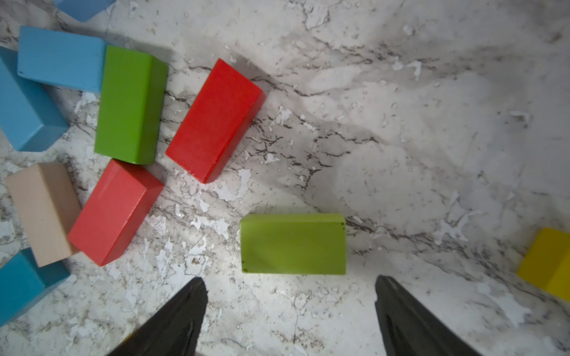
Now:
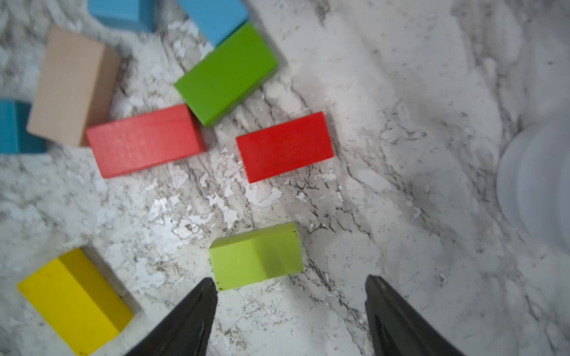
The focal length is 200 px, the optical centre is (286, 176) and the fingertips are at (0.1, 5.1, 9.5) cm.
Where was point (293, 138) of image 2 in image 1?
[211, 108]
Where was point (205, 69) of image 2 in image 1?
[105, 117]
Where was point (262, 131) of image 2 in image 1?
[181, 127]
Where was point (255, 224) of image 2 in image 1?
[246, 216]
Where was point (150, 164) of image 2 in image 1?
[122, 229]
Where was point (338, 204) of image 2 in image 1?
[313, 135]
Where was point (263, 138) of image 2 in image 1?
[186, 132]
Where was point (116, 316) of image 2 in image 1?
out of view
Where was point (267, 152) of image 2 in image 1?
[197, 142]
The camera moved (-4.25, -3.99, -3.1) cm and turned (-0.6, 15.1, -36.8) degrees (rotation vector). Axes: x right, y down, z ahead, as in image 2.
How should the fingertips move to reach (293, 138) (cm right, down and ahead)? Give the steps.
In image 1: (211, 108)
Lens distortion: small
Without the rotation = (211, 108) rotated by (0.6, -15.1, 36.8) degrees = (213, 46)
Parallax in y = 46 − 138 = -92 px
Pixels from centre = 46 − 176 = -130 px
Depth = (focal length × move down − pixels from centre × move ahead) ÷ parallax = (200 × (-3.99) − (-130) × (-3.1)) ÷ (-92) = (-798 − 403) ÷ (-92) = -1201 ÷ (-92) = 13.1 cm
Right of the camera ≈ 0.5 cm
Down from the camera ≈ -2.3 cm
From the fingertips = (right, down, depth) − fingertips = (0.5, -2.3, 13.1) − (0.1, 5.1, 9.5) = (0.4, -7.4, 3.6) cm
Would closing now pinch that exact spot? no
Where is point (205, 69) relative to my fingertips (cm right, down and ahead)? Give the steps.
In image 1: (105, 117)
Lens distortion: small
Without the rotation = (105, 117) rotated by (0.6, -15.1, 36.8) degrees = (87, -49)
Parallax in x = 87 − 205 = -118 px
Pixels from centre = 87 − 286 = -199 px
Depth = (focal length × move right − pixels from centre × move ahead) ÷ parallax = (200 × (-4.25) − (-199) × (-3.1)) ÷ (-118) = (-850 − 616.9) ÷ (-118) = -1466.9 ÷ (-118) = 12.4 cm
Right of the camera ≈ -5.0 cm
Down from the camera ≈ -6.2 cm
From the fingertips = (right, down, depth) − fingertips = (-5.0, -6.2, 12.4) − (0.1, 5.1, 9.5) = (-5.1, -11.3, 2.9) cm
Would closing now pinch that exact spot? no
